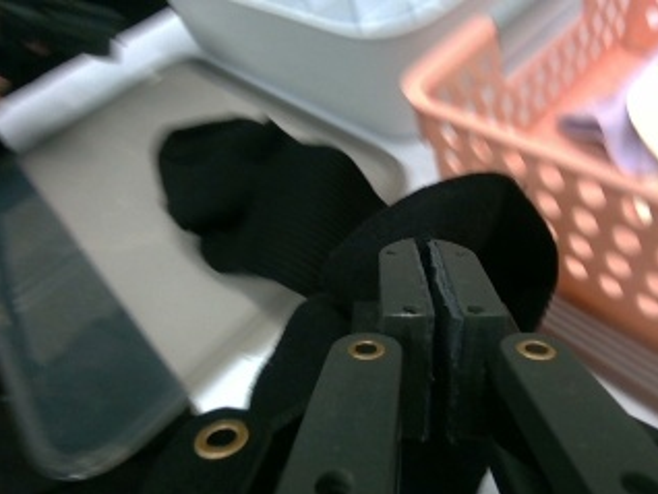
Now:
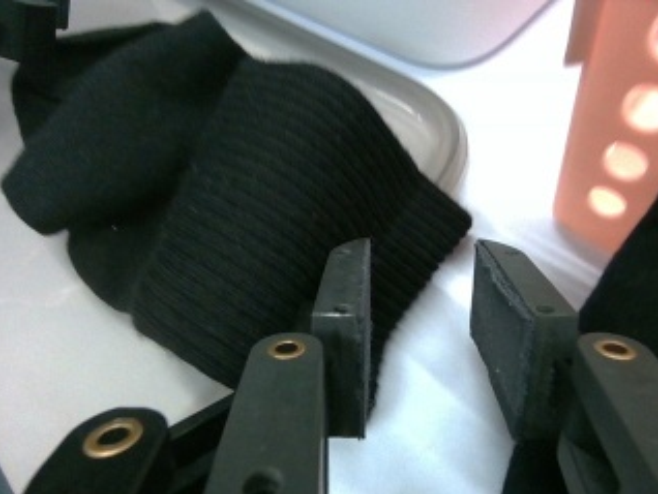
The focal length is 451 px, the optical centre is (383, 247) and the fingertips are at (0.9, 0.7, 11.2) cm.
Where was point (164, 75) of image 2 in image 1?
[241, 144]
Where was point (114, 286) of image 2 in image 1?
[224, 267]
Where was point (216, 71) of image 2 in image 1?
[272, 145]
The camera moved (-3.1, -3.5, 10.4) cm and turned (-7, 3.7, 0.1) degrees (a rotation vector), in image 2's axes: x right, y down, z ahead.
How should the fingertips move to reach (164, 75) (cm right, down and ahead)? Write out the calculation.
Same point in image 1: (241, 144)
Lens distortion: small
With the camera's turn undone = (241, 144) rotated by (7, -3.7, -0.1) degrees = (202, 81)
Disparity in x = 202 − 164 = 38 px
Pixels from centre = 202 − 383 = -181 px
Depth = (focal length × move right − pixels from centre × move ahead) / disparity = (451 × (-3.1) − (-181) × 10.4) / 38 = (-1398.1 − (-1882.4)) / 38 = 484.3 / 38 = 12.7 cm
Right of the camera = (x − centre x) × depth / focal length = (164 − 383) × 12.7 / 451 = -6.2 cm
Down from the camera = (y − centre y) × depth / focal length = (75 − 247) × 12.7 / 451 = -4.8 cm
From the fingertips = (right, down, depth) − fingertips = (-6.2, -4.8, 12.7) − (0.9, 0.7, 11.2) = (-7.1, -5.5, 1.5) cm
Between the fingers? no
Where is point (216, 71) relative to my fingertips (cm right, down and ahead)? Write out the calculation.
Same point in image 1: (272, 145)
Lens distortion: small, but the parallax is too slight for a reliable depth
Depth ≈ 13.3 cm
Right of the camera = (x − centre x) × depth / focal length = (216 − 383) × 13.3 / 451 = -4.9 cm
Down from the camera = (y − centre y) × depth / focal length = (71 − 247) × 13.3 / 451 = -5.2 cm
From the fingertips = (right, down, depth) − fingertips = (-4.9, -5.2, 13.3) − (0.9, 0.7, 11.2) = (-5.8, -5.9, 2.1) cm
Between the fingers? no
